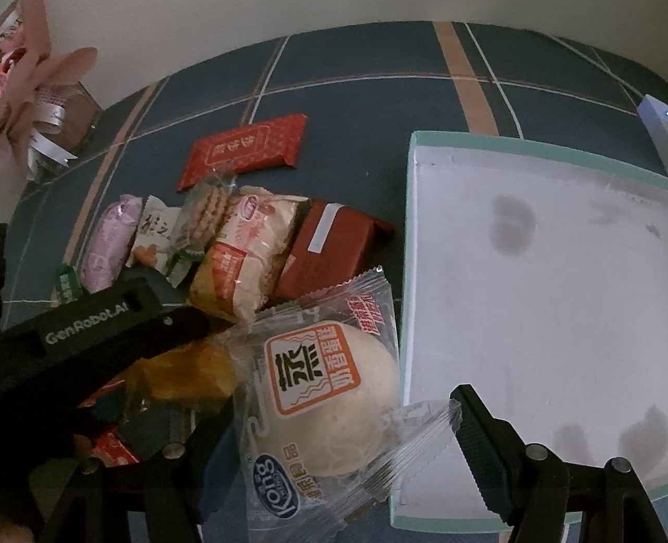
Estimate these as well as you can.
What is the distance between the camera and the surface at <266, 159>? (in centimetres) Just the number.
24.2
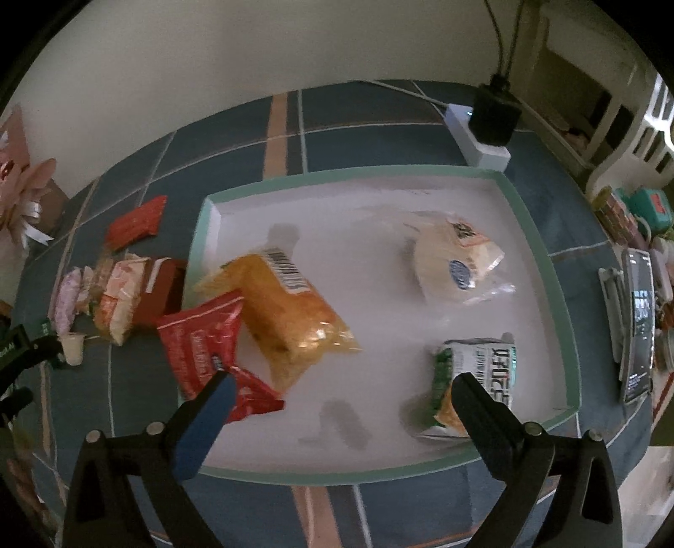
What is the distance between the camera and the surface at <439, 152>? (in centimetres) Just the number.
25.5
